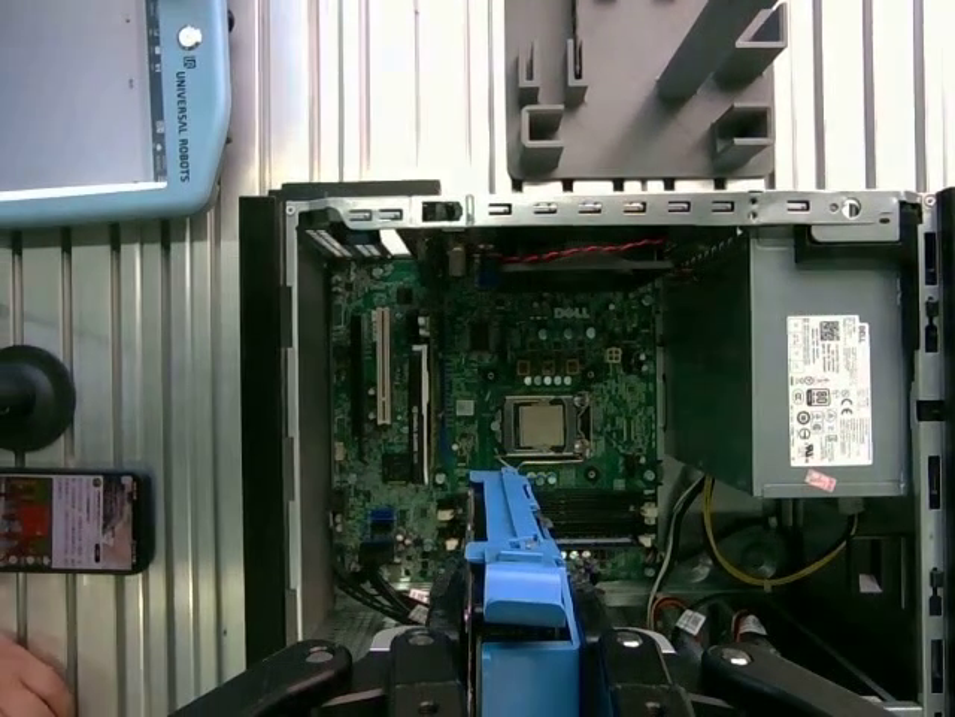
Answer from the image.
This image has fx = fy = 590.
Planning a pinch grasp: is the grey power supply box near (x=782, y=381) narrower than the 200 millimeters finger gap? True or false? true
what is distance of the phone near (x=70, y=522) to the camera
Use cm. Looking through the camera, the phone near (x=70, y=522) is about 45.0 centimeters away.
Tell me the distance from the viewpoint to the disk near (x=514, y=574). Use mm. The disk near (x=514, y=574) appears at a camera distance of 133 millimeters.
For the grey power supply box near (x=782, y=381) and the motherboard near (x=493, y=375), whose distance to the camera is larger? Comparing the grey power supply box near (x=782, y=381) with the motherboard near (x=493, y=375), the object at greater depth is the motherboard.
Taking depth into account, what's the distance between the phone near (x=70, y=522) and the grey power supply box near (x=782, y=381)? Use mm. The direct distance between the phone near (x=70, y=522) and the grey power supply box near (x=782, y=381) works out to 506 millimeters.
